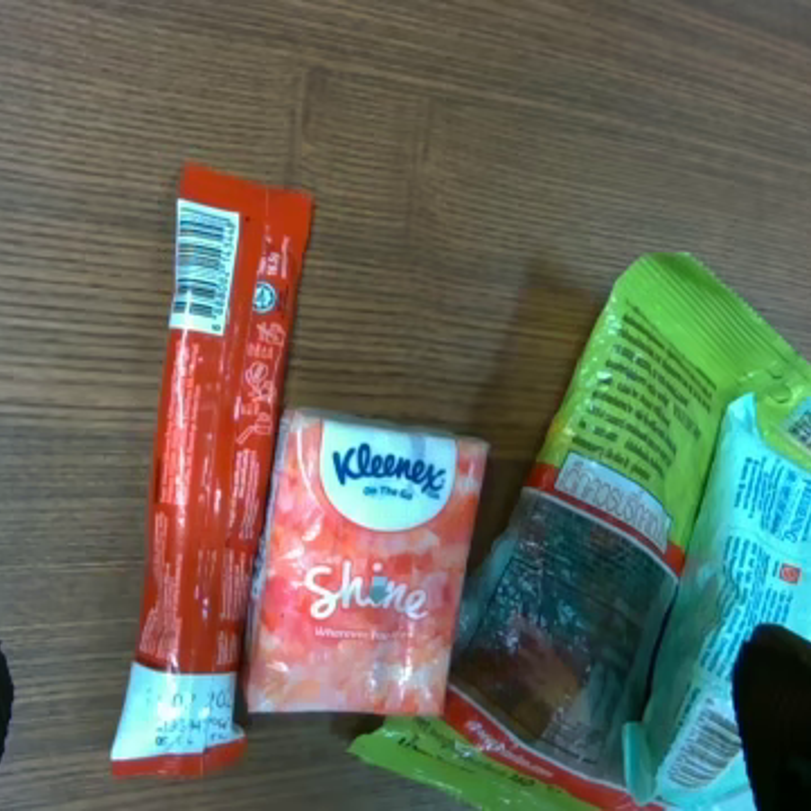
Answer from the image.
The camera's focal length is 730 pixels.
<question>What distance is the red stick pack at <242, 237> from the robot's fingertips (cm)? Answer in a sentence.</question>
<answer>Distance from the claw tips to the red stick pack at <242, 237> is estimated at 12.5cm.</answer>
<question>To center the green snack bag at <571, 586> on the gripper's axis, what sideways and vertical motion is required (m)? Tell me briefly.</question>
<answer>It's 0.056m right and 0.064m down in the gripper's frame.</answer>
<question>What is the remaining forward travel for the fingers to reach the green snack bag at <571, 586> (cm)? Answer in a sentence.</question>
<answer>Measured along the approach axis, the fingertips are short of the green snack bag at <571, 586> by 9.2cm.</answer>
